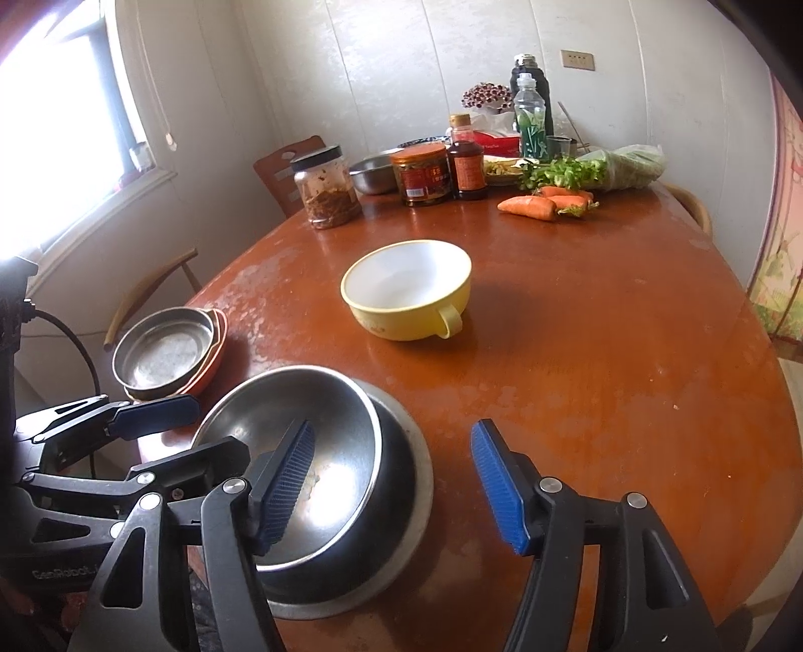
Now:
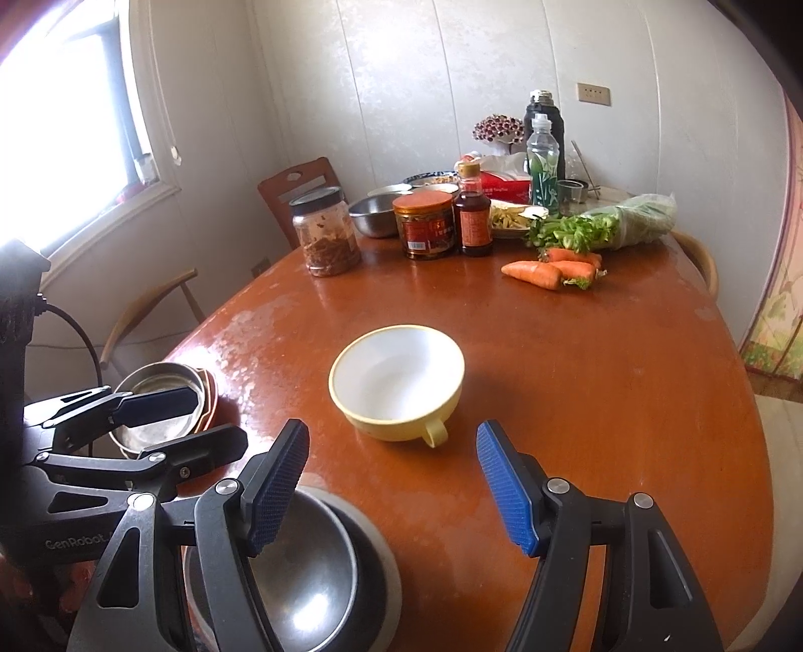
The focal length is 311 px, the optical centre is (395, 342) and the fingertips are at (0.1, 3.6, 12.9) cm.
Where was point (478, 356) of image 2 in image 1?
[482, 271]
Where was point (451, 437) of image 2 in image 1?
[465, 330]
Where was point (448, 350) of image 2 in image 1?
[454, 255]
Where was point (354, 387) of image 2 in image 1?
[365, 292]
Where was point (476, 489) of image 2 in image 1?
[495, 380]
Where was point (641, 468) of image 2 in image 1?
[656, 359]
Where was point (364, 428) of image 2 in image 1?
[377, 324]
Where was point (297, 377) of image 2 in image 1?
[306, 306]
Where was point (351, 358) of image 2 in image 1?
[360, 271]
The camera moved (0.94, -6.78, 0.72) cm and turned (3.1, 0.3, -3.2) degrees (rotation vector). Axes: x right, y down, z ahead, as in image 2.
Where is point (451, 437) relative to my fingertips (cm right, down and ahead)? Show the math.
Match in image 1: (465, 330)
Lens distortion: small
With the camera's turn undone = (465, 330) rotated by (-3.1, -0.3, 3.2) degrees = (463, 351)
Disparity in y = 351 - 437 = -86 px
Pixels from centre = 351 - 342 = 9 px
Depth = (focal length * move down - pixels from centre * move ahead) / disparity = (311 * (-6.78) - 9 * 0.72) / (-86) = (-2108.58 - 6.48) / (-86) = -2115.06 / (-86) = 24.6 cm
Right of the camera ≈ 4.7 cm
Down from the camera ≈ 7.8 cm
Offset = (right, down, depth) - fingertips = (4.7, 7.8, 24.6) - (0.1, 3.6, 12.9) = (4.6, 4.2, 11.7) cm
Between the fingers? no
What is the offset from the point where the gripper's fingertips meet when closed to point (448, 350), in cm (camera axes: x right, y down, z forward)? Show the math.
Match in image 1: (454, 255)
Lens distortion: small
With the camera's turn undone = (454, 255) rotated by (-3.1, -0.3, 3.2) degrees = (456, 276)
Disparity in y = 276 - 350 = -74 px
Pixels from centre = 276 - 342 = -66 px
Depth = (focal length * move down - pixels from centre * move ahead) / disparity = (311 * (-6.78) - (-66) * 0.72) / (-74) = (-2108.58 - (-47.52)) / (-74) = -2061.06 / (-74) = 27.9 cm
Right of the camera = (x - centre x) * depth / focal length = (448 - 395) * 27.9 / 311 = 4.8 cm
Down from the camera = (y - centre y) * depth / focal length = (350 - 342) * 27.9 / 311 = 0.7 cm
Offset = (right, down, depth) - fingertips = (4.8, 0.7, 27.9) - (0.1, 3.6, 12.9) = (4.7, -2.9, 15.0) cm
Between the fingers? no
